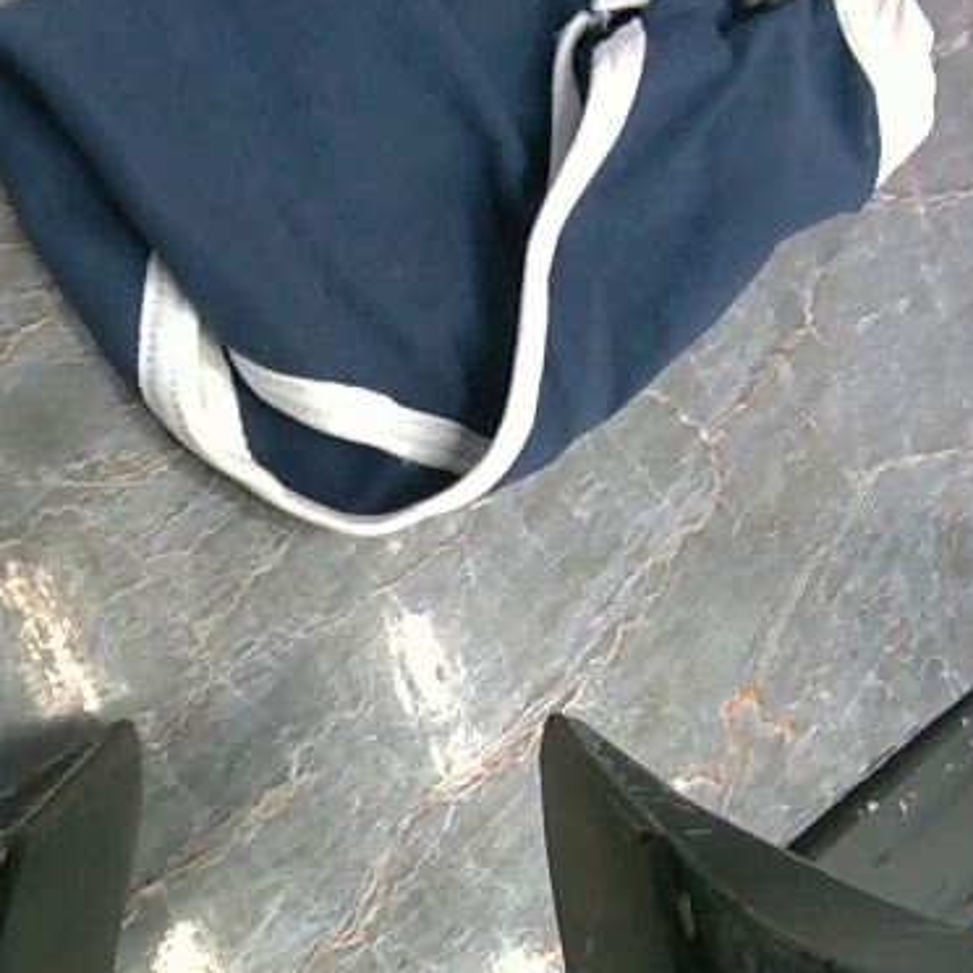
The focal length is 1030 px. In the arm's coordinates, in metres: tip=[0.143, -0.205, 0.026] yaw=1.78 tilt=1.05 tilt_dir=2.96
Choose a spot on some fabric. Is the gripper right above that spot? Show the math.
Fabric: pixel (383, 236)
Where the gripper would land: (266, 741)
Gap right in the picture ≈ 0.015 m
Gap up in the picture ≈ 0.083 m
Picture right, in the arm's axes = (cos(yaw), sin(yaw)) = (cos(1.78), sin(1.78)) = (-0.208, 0.978)
Picture up, in the arm's axes = (-sin(yaw), cos(yaw)) = (-0.978, -0.208)
Move = gap right × picture right + gap up × picture up = 0.015 × (-0.208, 0.978) + 0.083 × (-0.978, -0.208) = (-0.084, -0.003) m
Goal = tip + move = (0.143, -0.205) + (-0.084, -0.003) = (0.059, -0.208) m
Distance to move = √((-0.084)² + (-0.003)²) = 0.084 m
Lined up (within 0.02 m)? 0.084 ≥ 0.02, so no
